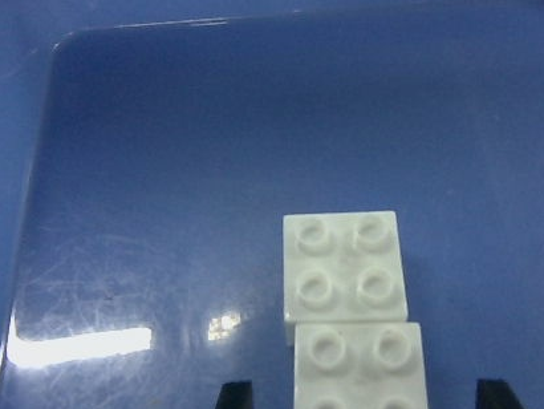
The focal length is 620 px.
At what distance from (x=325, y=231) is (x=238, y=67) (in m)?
0.091

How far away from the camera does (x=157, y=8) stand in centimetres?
24.2

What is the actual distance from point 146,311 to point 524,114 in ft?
0.469

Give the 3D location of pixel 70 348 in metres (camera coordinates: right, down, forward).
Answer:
(-0.056, 0.040, 0.179)

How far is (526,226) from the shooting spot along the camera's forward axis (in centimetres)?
18.9

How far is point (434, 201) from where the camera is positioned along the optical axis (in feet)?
0.643

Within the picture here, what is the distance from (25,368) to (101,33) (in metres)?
0.131

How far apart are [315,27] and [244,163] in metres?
0.070

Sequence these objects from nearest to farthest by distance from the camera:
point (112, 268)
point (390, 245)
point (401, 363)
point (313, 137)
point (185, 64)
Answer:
point (401, 363)
point (390, 245)
point (112, 268)
point (313, 137)
point (185, 64)

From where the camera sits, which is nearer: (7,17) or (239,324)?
(239,324)

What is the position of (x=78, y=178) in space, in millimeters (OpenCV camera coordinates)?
(-64, -9, 210)

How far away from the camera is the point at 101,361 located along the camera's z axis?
176 millimetres

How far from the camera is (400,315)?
157 millimetres

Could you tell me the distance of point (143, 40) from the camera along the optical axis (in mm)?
242

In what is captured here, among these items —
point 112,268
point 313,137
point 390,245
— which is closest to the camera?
point 390,245

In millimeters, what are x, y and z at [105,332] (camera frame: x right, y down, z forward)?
(-47, 36, 181)

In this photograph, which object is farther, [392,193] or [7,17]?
[7,17]

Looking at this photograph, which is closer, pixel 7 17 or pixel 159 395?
pixel 159 395

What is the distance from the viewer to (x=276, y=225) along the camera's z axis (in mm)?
196

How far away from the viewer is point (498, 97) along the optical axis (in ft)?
0.711

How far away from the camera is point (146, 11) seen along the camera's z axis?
0.796 feet

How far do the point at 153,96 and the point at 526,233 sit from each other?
0.137m
